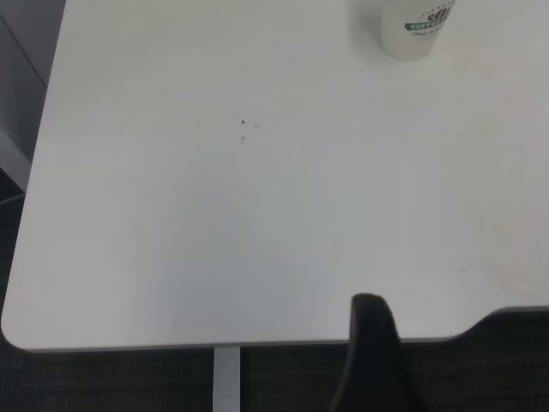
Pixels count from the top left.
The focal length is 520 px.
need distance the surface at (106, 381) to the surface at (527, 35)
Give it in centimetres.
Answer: approx 108 cm
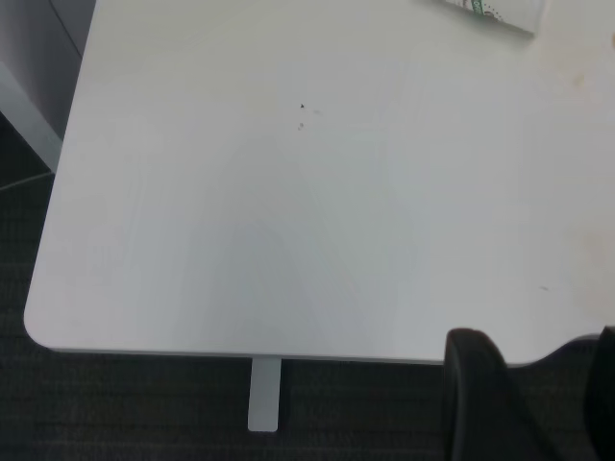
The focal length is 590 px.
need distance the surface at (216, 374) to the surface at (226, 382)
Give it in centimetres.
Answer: approx 3 cm
